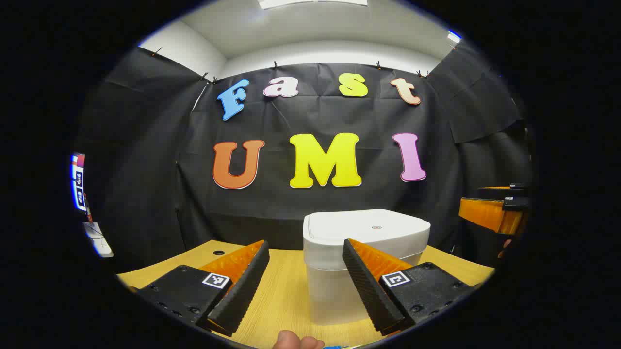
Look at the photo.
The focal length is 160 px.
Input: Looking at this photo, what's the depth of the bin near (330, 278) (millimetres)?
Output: 188 mm
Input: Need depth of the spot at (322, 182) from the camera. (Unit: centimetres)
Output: 77.5 cm
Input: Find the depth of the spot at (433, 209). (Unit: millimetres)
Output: 612 mm
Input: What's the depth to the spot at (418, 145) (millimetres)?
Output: 709 mm
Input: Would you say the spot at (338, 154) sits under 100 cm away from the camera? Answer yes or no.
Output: Yes
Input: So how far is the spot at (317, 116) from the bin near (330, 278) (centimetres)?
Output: 84.5 cm
